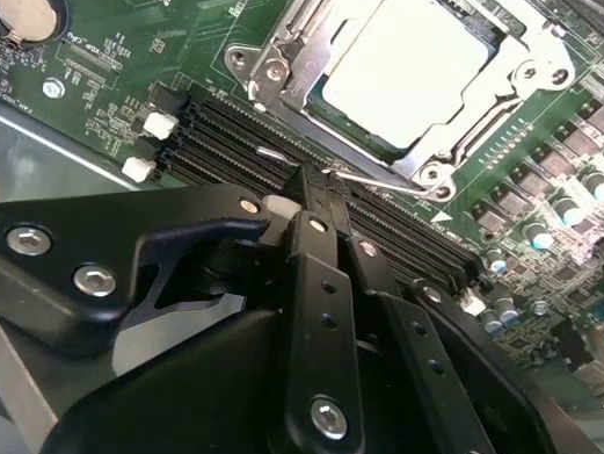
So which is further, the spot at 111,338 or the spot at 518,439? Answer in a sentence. Of the pair the spot at 111,338 and the spot at 518,439, the one farther out is the spot at 518,439.
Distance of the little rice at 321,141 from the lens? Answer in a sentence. This image doesn't seem to have a little rice in it.
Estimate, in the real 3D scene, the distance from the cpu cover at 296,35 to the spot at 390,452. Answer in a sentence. A string stretched from the cpu cover at 296,35 to the spot at 390,452 would measure 12.2 cm.
